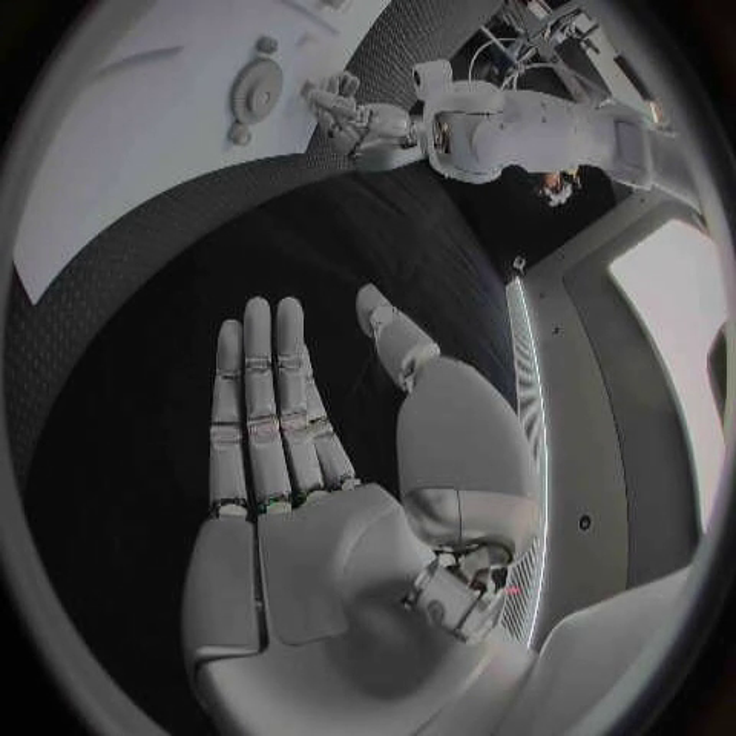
(1) Quick one: depth of the surface at [203, 170]? Tell me briefly.
Solution: Around 14.7 cm.
